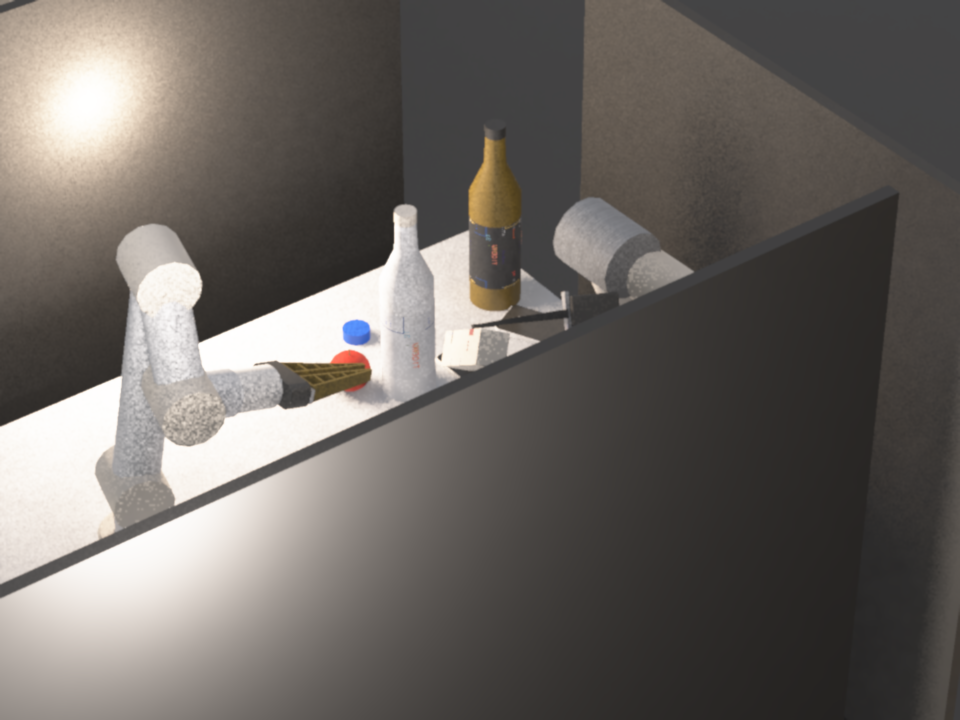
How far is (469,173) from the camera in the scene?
5.63 metres

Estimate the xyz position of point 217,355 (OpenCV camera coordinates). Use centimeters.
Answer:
(-37.8, -0.6, 412.2)

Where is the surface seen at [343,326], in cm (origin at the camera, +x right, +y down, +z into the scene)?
(-19.8, -4.8, 414.7)

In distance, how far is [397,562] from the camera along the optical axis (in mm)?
3264

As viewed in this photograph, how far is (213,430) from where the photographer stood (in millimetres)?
3561

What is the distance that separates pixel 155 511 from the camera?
3.71 m

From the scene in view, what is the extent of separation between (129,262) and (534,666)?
704mm

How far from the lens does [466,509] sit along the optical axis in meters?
3.29

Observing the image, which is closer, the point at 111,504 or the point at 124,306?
the point at 111,504

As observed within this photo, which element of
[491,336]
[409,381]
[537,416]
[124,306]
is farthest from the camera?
[124,306]

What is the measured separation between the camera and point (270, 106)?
4.27m

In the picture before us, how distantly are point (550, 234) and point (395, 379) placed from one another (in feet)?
4.89

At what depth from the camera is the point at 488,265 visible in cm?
415.6

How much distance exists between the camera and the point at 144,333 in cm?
355.8

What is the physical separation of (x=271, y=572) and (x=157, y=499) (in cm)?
58.6

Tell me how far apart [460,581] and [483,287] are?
0.91 m

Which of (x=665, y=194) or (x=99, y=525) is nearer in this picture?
(x=99, y=525)
